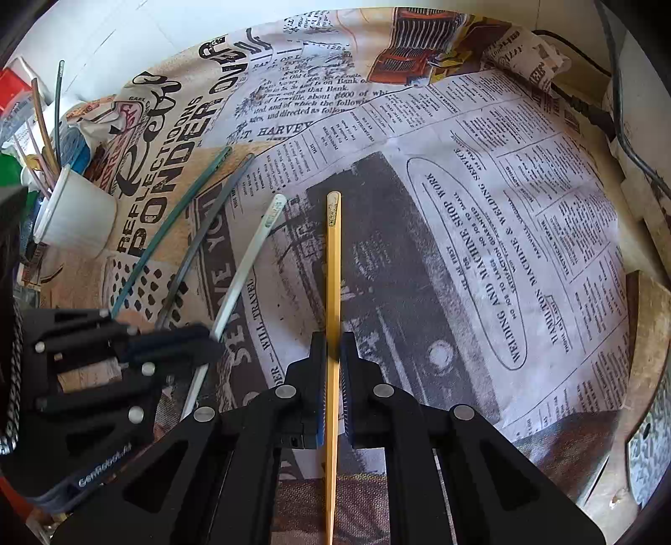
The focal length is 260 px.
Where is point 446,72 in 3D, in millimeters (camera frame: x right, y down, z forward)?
(104, -180, 157)

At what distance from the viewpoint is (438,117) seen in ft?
0.48

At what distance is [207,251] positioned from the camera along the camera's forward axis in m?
0.17

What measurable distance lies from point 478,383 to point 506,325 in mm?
33

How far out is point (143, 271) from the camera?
0.594ft

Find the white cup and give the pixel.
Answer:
(77, 218)

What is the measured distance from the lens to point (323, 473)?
0.11 meters

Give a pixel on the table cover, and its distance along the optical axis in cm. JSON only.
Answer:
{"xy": [482, 235], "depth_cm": 12.1}

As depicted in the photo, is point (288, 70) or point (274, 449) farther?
point (288, 70)

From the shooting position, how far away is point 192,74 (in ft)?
0.79

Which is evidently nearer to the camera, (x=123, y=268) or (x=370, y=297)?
(x=370, y=297)

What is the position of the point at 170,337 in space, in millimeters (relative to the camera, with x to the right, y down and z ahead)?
(-87, 33, 121)

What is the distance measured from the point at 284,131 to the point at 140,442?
0.21 m

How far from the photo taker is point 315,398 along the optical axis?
7.6 cm

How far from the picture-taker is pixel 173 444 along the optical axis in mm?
50

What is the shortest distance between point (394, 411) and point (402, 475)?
2.4 centimetres

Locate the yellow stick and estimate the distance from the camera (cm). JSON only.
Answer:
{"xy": [333, 268], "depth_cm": 13.2}

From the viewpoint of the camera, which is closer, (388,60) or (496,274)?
(496,274)

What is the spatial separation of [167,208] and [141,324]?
0.10 metres

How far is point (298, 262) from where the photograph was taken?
0.467 ft
